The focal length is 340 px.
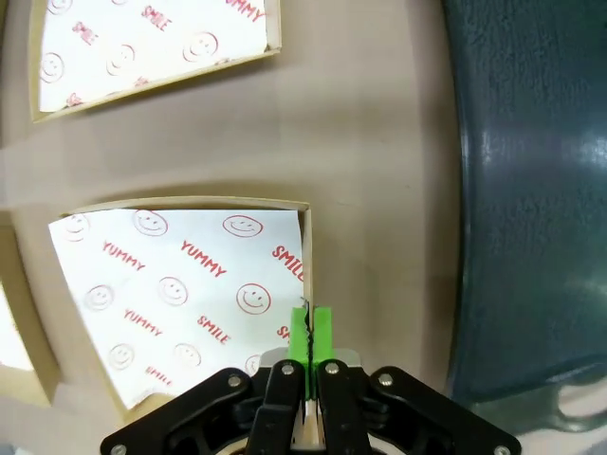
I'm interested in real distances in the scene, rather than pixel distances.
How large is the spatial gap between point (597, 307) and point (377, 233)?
16.4 cm

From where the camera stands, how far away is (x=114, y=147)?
0.520 ft

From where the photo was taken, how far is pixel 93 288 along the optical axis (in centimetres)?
16.8

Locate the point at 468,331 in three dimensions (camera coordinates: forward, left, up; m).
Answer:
(0.174, -0.089, -0.054)

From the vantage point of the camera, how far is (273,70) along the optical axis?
146 mm

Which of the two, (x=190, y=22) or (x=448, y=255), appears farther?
(x=448, y=255)

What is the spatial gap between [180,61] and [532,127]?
0.176 m

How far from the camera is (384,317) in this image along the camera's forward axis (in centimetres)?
17.8

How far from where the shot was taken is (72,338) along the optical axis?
195 mm

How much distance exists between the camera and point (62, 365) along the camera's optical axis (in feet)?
0.668

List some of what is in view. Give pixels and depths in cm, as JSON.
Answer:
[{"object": "dark tray", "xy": [531, 190], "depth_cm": 15.0}]

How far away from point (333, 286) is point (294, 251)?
0.036 meters

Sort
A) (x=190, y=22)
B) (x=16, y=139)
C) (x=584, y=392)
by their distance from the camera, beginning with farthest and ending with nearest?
(x=584, y=392) → (x=16, y=139) → (x=190, y=22)

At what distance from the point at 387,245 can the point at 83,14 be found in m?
0.210

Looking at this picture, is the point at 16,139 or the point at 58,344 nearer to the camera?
the point at 16,139

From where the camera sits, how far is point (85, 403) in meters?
0.213

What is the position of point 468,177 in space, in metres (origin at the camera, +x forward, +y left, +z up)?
(0.151, -0.076, 0.027)

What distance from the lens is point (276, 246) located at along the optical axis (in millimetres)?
149
